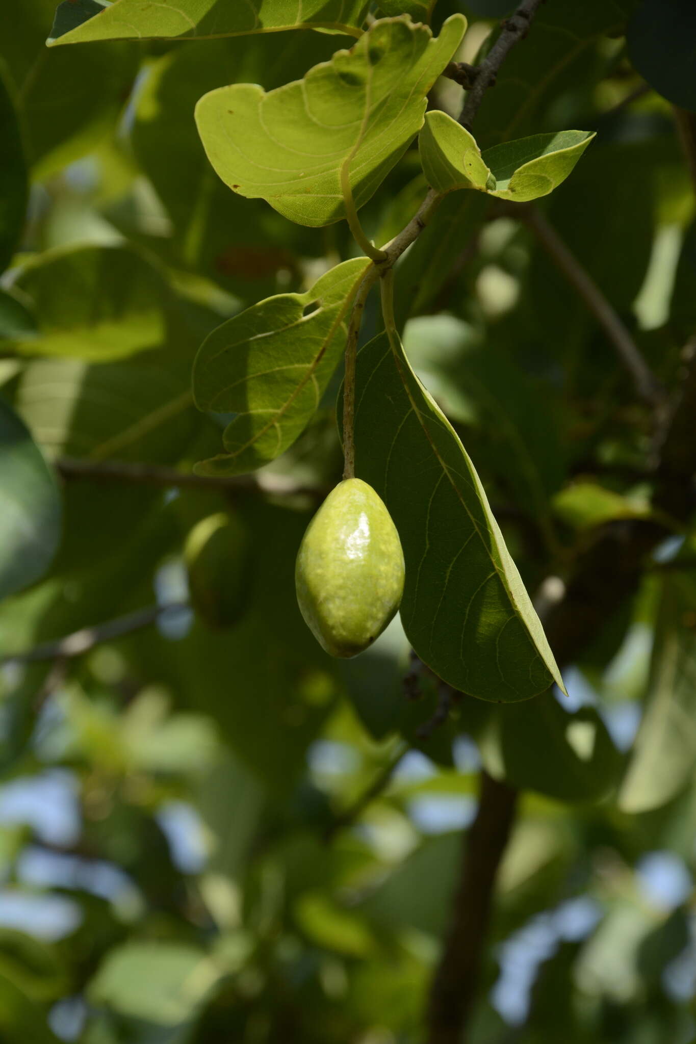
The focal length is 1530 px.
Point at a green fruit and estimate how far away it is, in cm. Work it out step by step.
Position in the image: (350, 570)
Edge pixels: (343, 656), (356, 478)
Apparent size = √((356 - 343)² + (656 - 478)²) = 178 px
Actual size ≈ 3.6 cm
Distance = focal length · actual size / apparent size = 1530 · 3.6 / 178 = 30.9 cm
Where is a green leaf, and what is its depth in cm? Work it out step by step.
Position in the image: (445, 541)
Edge pixels: (367, 346), (511, 701)
Apparent size = √((511 - 367)² + (701 - 346)²) = 383 px
Actual size ≈ 8.4 cm
Distance = focal length · actual size / apparent size = 1530 · 8.4 / 383 = 33.6 cm
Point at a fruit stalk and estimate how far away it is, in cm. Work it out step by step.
Position in the image: (352, 374)
Edge pixels: (343, 476), (370, 265)
Apparent size = √((370 - 343)² + (476 - 265)²) = 213 px
Actual size ≈ 4.6 cm
Distance = focal length · actual size / apparent size = 1530 · 4.6 / 213 = 33.0 cm
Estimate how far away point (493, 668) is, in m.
0.326
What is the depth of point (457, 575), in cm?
33.6
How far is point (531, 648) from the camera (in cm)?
31.8
